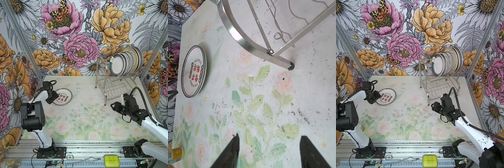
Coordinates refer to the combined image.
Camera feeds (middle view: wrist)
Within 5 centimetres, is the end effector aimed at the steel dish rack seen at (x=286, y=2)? no
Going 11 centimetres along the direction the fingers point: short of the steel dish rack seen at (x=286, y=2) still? yes
